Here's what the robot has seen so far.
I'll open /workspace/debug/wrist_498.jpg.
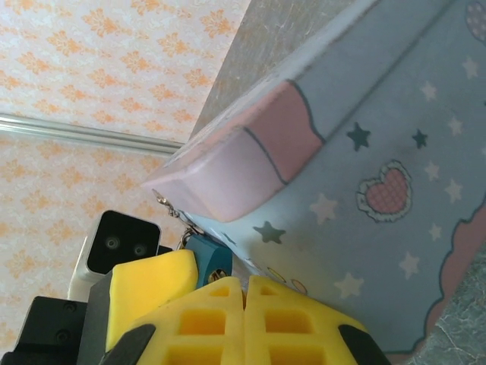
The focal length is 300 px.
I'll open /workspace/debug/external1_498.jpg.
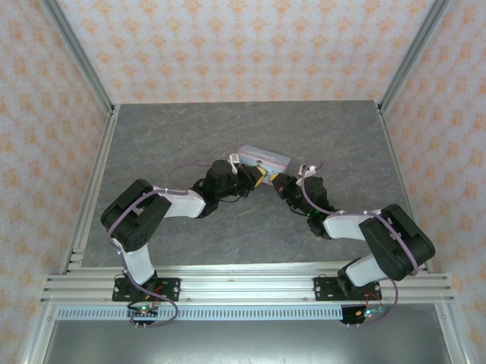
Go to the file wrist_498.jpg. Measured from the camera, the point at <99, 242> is 0.178m away.
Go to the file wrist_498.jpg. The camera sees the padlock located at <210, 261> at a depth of 0.107m.
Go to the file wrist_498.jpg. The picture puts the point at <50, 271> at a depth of 0.653m.
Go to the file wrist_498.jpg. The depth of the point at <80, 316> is 0.146m.
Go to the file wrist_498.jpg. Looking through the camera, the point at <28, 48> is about 0.552m away.
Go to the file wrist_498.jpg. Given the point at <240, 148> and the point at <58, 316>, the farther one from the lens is the point at <58, 316>.
